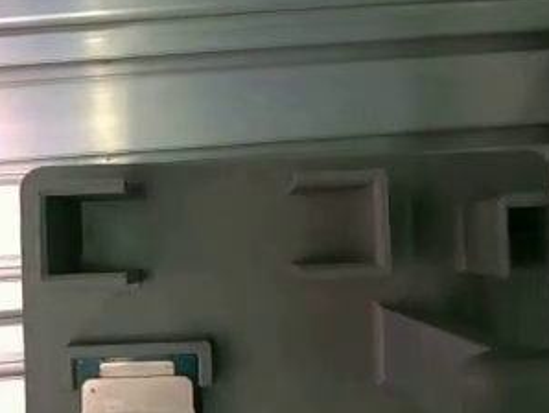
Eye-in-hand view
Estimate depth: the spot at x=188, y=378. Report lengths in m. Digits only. 0.278
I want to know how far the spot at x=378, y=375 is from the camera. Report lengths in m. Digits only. 0.296
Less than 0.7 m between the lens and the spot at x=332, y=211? yes
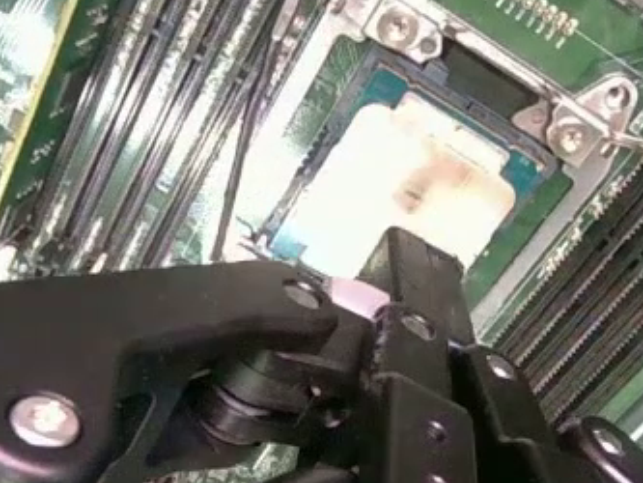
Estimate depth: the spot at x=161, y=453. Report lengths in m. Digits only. 0.106
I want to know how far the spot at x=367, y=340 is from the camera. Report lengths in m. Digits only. 0.124
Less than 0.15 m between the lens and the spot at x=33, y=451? yes
